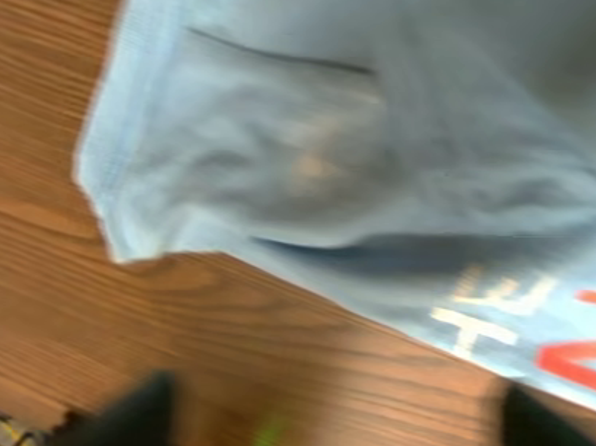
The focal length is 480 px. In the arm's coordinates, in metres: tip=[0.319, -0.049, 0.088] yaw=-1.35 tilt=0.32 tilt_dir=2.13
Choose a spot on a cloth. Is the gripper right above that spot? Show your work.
Cloth: pixel (485, 143)
Spot straight below the gripper: (417, 186)
Gap right in the image ≈ 0.021 m
Gap up in the image ≈ 0.020 m
Image right, in the arm's axes = (cos(yaw), sin(yaw)) = (cos(-1.35), sin(-1.35)) = (0.219, -0.976)
Image up, in the arm's axes = (-sin(yaw), cos(yaw)) = (0.976, 0.219)
Move = gap right * image right + gap up * image up = 0.021 * (0.219, -0.976) + 0.020 * (0.976, 0.219) = (0.024, -0.016) m
New position = tip + move = (0.319, -0.049) + (0.024, -0.016) = (0.343, -0.065) m
Length of the move = sqrt(0.024^2 + (-0.016)^2) = 0.029 m
Lined up (within 0.02 m)? 0.029 >= 0.02, so no
